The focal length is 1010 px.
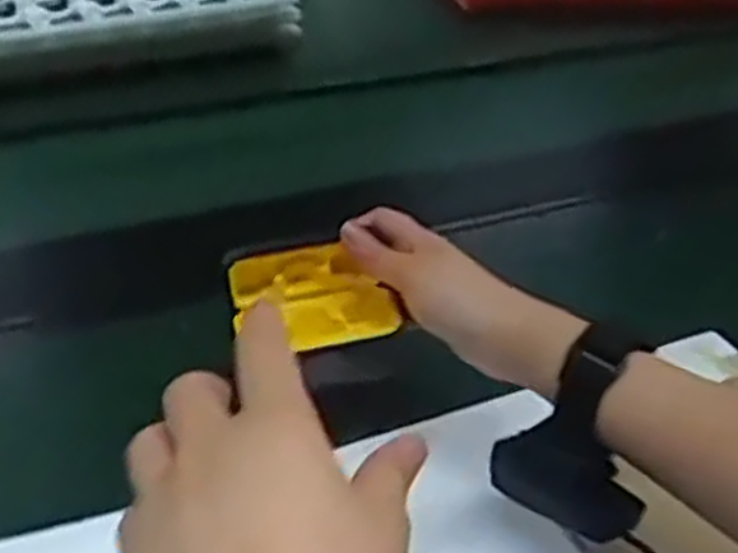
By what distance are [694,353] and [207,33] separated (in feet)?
1.703

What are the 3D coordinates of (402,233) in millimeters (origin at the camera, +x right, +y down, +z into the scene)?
(17, -22, 528)

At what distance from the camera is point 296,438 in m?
0.260

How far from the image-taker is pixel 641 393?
1.441 ft

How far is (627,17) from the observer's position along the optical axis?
3.669ft

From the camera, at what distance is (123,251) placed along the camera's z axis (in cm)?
67.7

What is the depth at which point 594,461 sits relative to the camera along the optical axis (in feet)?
1.517

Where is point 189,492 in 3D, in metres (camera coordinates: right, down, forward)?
(-0.047, 0.056, 0.264)

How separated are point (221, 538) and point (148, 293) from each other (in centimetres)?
42.8

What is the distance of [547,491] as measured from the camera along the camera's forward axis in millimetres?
472

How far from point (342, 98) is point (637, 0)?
38.7 cm

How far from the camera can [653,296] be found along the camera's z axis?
80.5cm

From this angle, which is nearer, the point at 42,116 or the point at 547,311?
the point at 547,311

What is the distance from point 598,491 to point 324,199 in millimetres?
364

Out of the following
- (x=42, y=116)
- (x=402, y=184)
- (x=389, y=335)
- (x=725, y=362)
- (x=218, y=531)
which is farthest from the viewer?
(x=42, y=116)

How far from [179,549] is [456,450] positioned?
1.048 ft

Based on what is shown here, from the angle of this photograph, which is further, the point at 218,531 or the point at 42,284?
the point at 42,284

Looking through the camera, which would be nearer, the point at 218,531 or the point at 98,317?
the point at 218,531

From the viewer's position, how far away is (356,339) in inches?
20.27

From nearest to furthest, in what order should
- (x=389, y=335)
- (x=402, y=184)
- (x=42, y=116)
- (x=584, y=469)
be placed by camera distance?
1. (x=584, y=469)
2. (x=389, y=335)
3. (x=402, y=184)
4. (x=42, y=116)

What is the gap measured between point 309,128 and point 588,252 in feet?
0.992

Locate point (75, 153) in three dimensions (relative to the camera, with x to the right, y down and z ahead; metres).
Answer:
(-0.264, -0.111, 0.915)

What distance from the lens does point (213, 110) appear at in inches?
36.42
